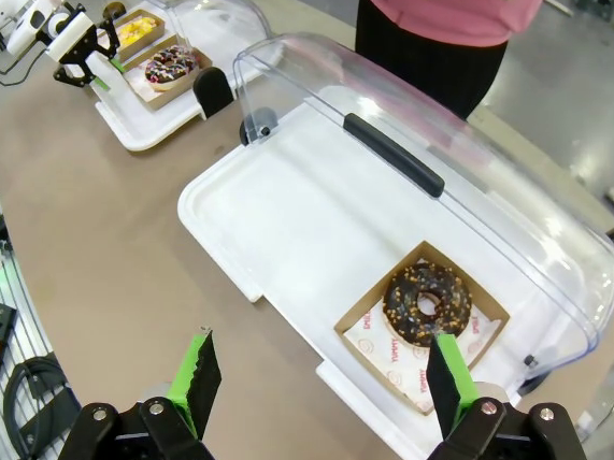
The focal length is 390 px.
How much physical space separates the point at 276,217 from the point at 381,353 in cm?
20.4

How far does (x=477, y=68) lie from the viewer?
0.59 meters

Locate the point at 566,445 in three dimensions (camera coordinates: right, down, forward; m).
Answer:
(0.061, 0.051, 0.067)

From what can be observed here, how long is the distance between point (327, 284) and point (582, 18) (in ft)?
10.39

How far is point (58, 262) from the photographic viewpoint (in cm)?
48.1

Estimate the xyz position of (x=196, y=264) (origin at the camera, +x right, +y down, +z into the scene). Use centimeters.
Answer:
(-13.5, 4.2, 46.2)

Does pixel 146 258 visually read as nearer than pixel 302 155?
Yes

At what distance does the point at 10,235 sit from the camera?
513 mm

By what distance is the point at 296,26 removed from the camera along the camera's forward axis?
206.2 cm

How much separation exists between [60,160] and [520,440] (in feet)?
2.32

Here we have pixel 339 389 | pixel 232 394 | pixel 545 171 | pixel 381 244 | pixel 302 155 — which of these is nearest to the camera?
pixel 339 389

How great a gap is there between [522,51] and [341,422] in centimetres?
237.7

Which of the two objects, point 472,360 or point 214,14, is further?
point 214,14

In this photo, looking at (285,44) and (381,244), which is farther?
(381,244)

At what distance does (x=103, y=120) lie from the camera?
1.969 ft

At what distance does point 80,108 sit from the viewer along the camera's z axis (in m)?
0.63

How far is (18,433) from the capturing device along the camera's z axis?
18.97 inches

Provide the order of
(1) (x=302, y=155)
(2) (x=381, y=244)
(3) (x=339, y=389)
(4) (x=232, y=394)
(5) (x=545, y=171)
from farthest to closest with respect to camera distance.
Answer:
1. (5) (x=545, y=171)
2. (1) (x=302, y=155)
3. (2) (x=381, y=244)
4. (4) (x=232, y=394)
5. (3) (x=339, y=389)

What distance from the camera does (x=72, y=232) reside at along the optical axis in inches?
19.76

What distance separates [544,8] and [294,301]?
3.02m

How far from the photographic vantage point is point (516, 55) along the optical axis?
1.91m

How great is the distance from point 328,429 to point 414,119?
31.1 centimetres

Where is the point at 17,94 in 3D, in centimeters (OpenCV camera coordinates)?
(-67.6, -31.9, 69.2)
